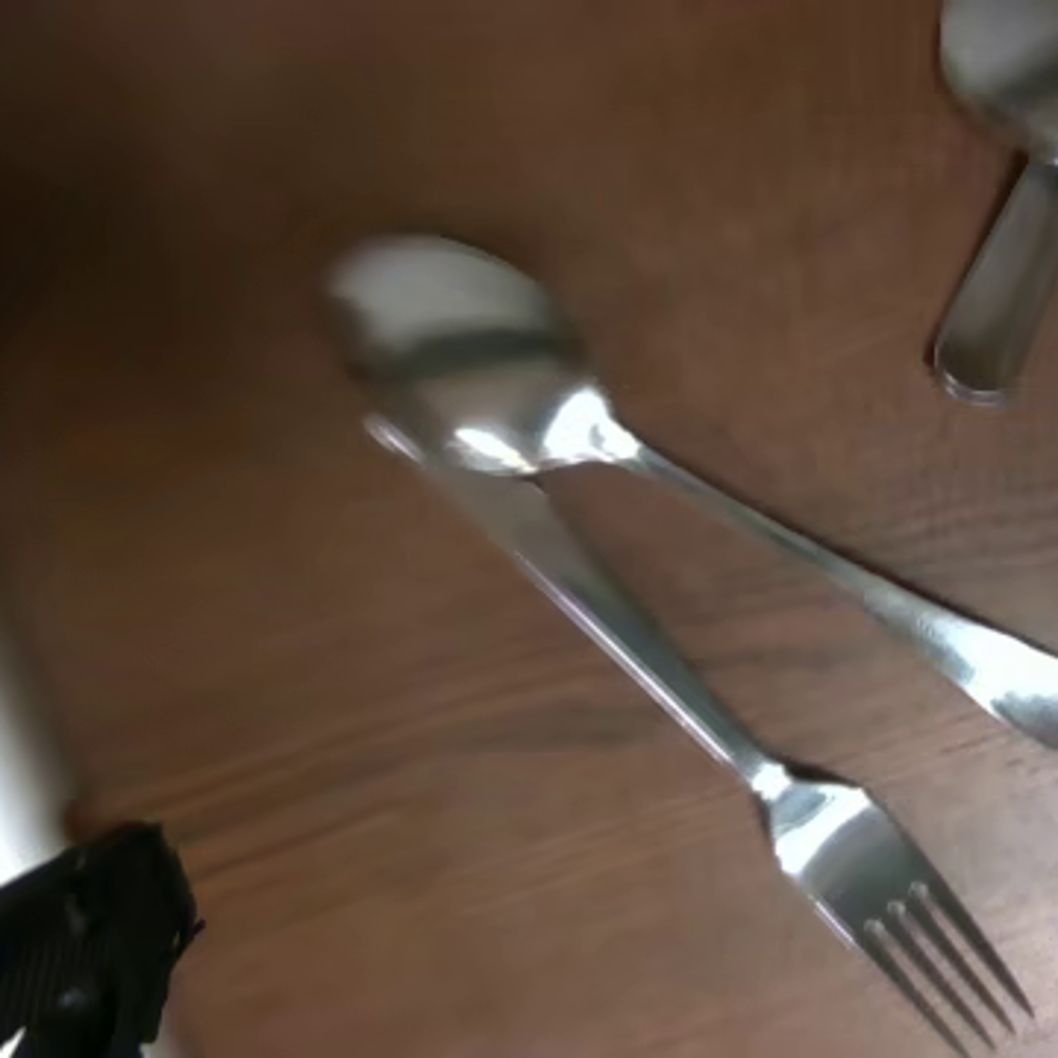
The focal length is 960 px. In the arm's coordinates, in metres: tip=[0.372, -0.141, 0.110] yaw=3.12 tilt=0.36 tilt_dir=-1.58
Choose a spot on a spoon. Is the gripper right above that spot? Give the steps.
Spoon: pixel (468, 354)
Spot straight below the gripper: (625, 647)
Gap right in the picture ≈ -0.034 m
Gap up in the picture ≈ 0.063 m
Picture right, in the arm's axes = (cos(yaw), sin(yaw)) = (cos(3.12), sin(3.12)) = (-1.000, 0.022)
Picture up, in the arm's axes = (-sin(yaw), cos(yaw)) = (-0.022, -1.000)
Move = gap right × picture right + gap up × picture up = -0.034 × (-1.000, 0.022) + 0.063 × (-0.022, -1.000) = (0.033, -0.064) m
New position = tip + move = (0.372, -0.141) + (0.033, -0.064) = (0.405, -0.205) m
Distance to move = √(0.033² + (-0.064)²) = 0.072 m
Lined up (within 0.02 m)? 0.072 ≥ 0.02, so no
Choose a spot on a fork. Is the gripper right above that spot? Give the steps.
Fork: pixel (847, 853)
Spot straight below the gripper: (625, 647)
Gap right in the picture ≈ 0.050 m
Gap up in the picture ≈ -0.047 m
Picture right, in the arm's axes = (cos(yaw), sin(yaw)) = (cos(3.12), sin(3.12)) = (-1.000, 0.022)
Picture up, in the arm's axes = (-sin(yaw), cos(yaw)) = (-0.022, -1.000)
Move = gap right × picture right + gap up × picture up = 0.050 × (-1.000, 0.022) + (-0.047) × (-0.022, -1.000) = (-0.049, 0.048) m
New position = tip + move = (0.372, -0.141) + (-0.049, 0.048) = (0.323, -0.093) m
Distance to move = √((-0.049)² + 0.048²) = 0.069 m
Lined up (within 0.02 m)? 0.069 ≥ 0.02, so no
